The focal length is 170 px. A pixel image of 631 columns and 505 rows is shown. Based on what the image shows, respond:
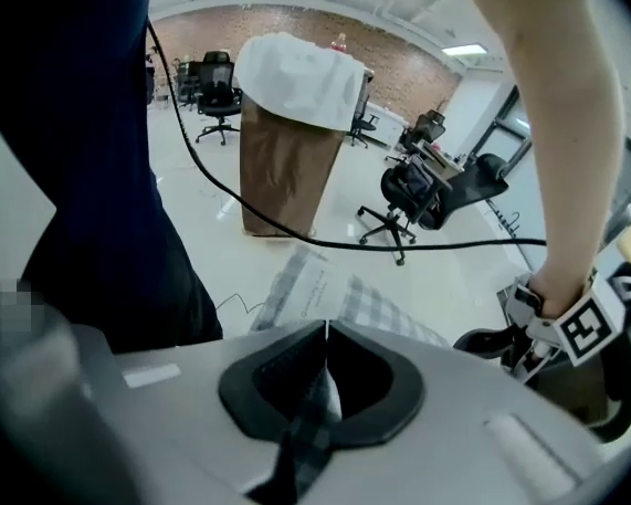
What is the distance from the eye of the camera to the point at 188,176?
1350 millimetres

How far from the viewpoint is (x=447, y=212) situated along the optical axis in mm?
977

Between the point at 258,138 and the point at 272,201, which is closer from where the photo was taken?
the point at 258,138

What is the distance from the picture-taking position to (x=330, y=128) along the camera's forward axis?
1.591 feet

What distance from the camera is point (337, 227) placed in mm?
1445

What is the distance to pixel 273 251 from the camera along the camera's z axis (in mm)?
1154

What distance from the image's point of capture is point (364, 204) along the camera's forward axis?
1.727 metres

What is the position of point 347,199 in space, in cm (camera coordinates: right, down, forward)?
(34.3, -57.1, 171.2)

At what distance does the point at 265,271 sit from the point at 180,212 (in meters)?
0.887

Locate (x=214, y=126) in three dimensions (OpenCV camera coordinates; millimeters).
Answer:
(-1456, -1735, 1795)

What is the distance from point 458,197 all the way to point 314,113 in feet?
3.796

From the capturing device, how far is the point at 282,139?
52.6 centimetres

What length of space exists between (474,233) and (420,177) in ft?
4.143

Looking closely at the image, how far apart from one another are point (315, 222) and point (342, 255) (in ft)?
1.228

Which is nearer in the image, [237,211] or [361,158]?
[237,211]

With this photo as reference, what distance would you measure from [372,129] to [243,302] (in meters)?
3.492

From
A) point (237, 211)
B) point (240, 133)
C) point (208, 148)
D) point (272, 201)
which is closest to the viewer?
point (240, 133)

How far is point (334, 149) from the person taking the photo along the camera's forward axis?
0.598 m

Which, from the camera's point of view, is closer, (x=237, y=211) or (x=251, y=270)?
(x=251, y=270)

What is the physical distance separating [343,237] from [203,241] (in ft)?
3.538

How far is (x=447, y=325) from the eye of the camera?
3.721 ft

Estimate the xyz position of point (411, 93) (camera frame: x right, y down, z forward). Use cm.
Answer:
(209.9, -353.0, 240.4)

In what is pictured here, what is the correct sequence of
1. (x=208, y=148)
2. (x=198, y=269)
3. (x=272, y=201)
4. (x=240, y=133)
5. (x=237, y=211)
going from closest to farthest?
1. (x=240, y=133)
2. (x=272, y=201)
3. (x=198, y=269)
4. (x=237, y=211)
5. (x=208, y=148)
